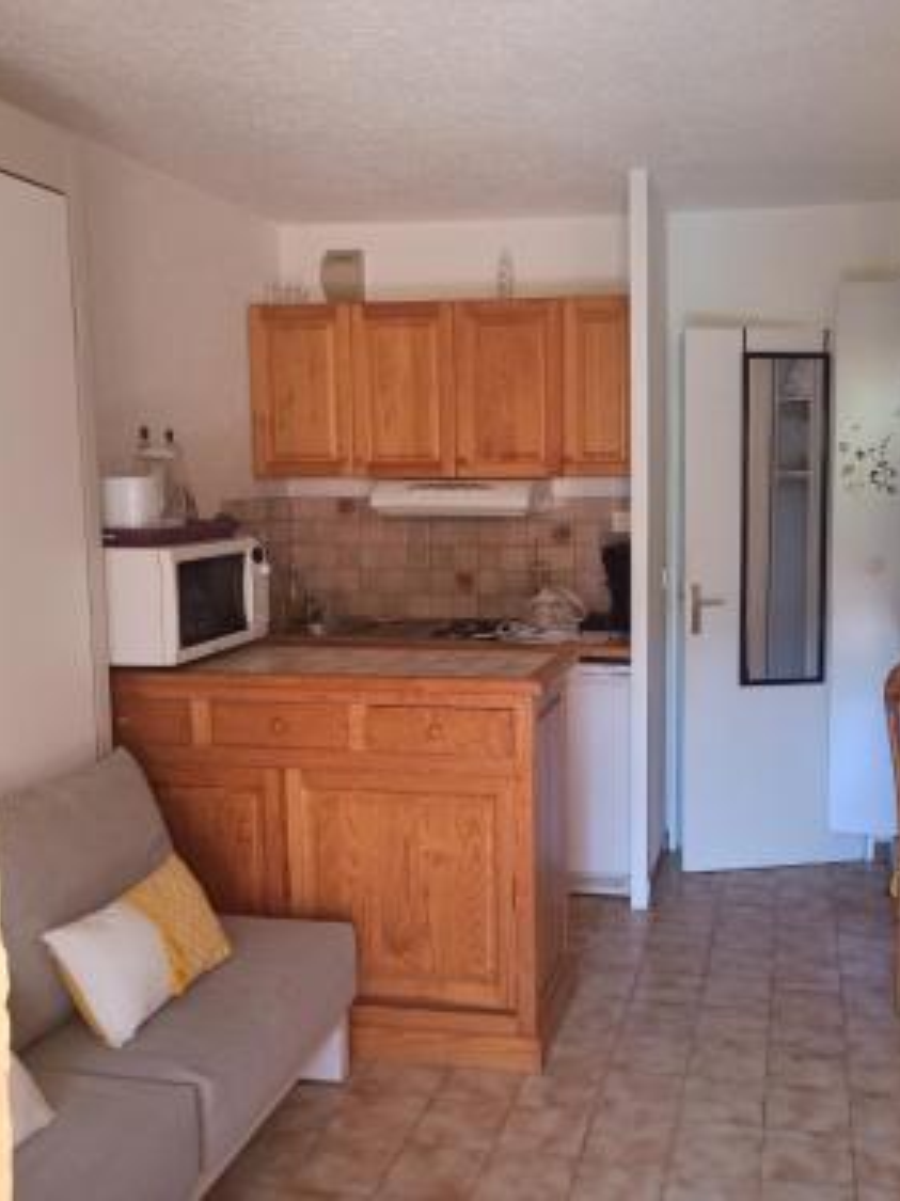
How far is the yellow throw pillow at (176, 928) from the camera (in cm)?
244.7
